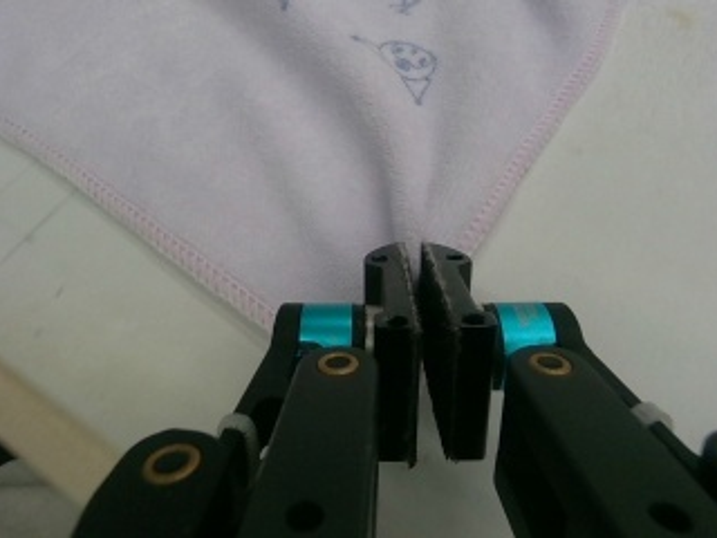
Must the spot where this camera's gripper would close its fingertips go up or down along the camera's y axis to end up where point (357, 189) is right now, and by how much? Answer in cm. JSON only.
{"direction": "up", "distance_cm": 2.9}

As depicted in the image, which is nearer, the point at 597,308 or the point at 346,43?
the point at 597,308

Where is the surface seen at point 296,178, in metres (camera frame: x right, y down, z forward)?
(-0.018, -0.027, 0.144)

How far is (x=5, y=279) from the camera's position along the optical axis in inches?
5.19

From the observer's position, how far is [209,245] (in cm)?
12.8

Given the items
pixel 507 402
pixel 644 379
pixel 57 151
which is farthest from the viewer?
pixel 57 151

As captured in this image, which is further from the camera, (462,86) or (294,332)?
(462,86)

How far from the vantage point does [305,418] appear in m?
0.06

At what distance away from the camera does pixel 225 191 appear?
144mm

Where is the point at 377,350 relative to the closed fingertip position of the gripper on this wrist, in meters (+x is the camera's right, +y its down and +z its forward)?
(-0.007, 0.007, -0.033)

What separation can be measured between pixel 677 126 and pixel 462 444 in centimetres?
11.3

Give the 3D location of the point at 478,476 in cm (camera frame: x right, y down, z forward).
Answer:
(2.1, 3.6, 8.3)

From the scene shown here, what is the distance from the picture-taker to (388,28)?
0.536ft

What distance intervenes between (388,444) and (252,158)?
3.99 inches

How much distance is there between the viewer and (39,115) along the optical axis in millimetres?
154

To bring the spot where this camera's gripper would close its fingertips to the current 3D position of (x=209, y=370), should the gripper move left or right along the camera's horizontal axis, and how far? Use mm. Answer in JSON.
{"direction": "left", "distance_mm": 41}

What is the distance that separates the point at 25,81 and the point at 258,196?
0.314ft

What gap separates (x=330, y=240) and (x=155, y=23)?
0.10m

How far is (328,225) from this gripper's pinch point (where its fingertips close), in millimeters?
34

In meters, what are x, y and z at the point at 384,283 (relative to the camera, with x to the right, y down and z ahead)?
(0.005, 0.003, 0.093)

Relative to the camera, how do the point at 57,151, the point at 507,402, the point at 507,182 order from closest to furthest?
1. the point at 507,402
2. the point at 507,182
3. the point at 57,151

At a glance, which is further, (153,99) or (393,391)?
(153,99)

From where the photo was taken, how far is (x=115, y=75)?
161mm

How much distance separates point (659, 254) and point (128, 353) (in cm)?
13.1

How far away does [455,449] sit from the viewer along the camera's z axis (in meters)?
0.08

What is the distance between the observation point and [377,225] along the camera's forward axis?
0.434 ft

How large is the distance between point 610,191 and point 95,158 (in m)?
0.15
